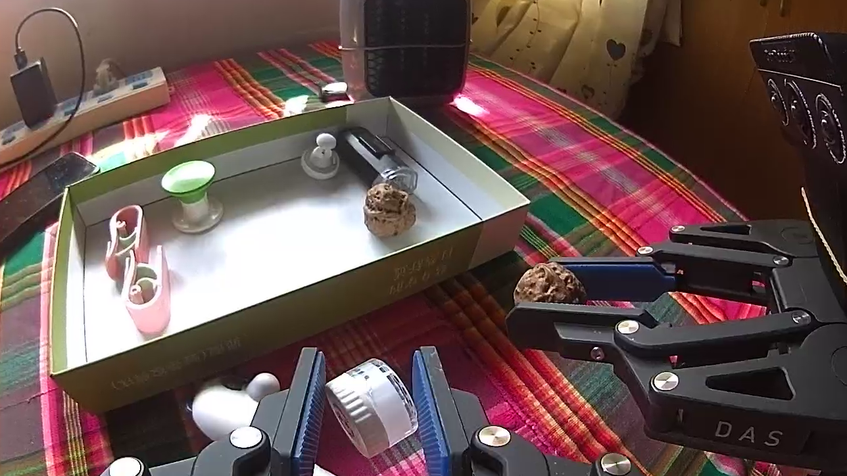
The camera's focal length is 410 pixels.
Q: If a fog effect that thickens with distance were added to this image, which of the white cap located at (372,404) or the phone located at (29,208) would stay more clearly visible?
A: the white cap
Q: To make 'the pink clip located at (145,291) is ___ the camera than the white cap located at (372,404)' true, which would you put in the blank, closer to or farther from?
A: farther from
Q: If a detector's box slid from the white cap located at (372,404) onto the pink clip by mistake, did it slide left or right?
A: left
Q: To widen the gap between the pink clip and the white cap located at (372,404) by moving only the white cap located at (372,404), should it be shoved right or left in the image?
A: right
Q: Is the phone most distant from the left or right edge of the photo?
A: right
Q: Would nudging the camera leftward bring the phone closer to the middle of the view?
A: yes
